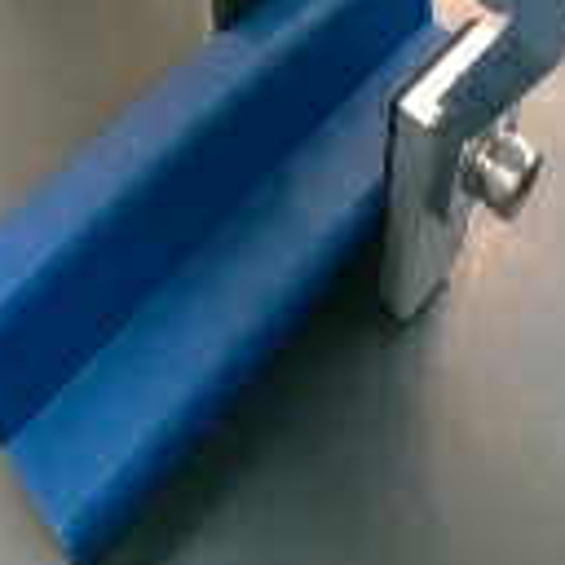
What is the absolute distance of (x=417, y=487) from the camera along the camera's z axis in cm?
12.5

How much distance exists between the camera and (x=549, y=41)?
4.14 inches

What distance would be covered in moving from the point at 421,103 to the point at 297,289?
3.4cm

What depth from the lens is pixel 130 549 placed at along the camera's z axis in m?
0.12

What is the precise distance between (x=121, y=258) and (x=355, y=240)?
4.5cm

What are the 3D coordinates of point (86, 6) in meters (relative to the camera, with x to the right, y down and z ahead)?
(-0.051, -0.054, 0.182)

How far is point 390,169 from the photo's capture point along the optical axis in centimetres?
12.5

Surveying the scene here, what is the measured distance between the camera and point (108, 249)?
0.389 feet

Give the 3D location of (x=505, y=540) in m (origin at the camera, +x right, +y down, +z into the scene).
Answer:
(0.040, 0.035, 0.121)

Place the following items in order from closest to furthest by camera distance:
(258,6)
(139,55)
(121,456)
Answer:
(121,456), (258,6), (139,55)

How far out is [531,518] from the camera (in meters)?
0.12

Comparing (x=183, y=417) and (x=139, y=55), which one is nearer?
(x=183, y=417)

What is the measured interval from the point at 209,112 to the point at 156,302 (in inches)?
1.10

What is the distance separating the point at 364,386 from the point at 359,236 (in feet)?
0.07

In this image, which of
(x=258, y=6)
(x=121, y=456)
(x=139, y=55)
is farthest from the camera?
(x=139, y=55)

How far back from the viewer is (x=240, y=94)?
0.431 feet

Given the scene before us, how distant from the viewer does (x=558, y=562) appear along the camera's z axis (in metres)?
0.12

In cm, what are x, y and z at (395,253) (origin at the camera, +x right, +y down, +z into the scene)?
(2.2, -0.4, 13.2)

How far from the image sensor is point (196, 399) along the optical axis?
118 mm

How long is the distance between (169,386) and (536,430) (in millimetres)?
69

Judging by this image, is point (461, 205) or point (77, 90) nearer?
point (461, 205)

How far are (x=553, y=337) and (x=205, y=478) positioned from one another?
7.3 cm

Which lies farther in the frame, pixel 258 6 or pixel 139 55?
pixel 139 55
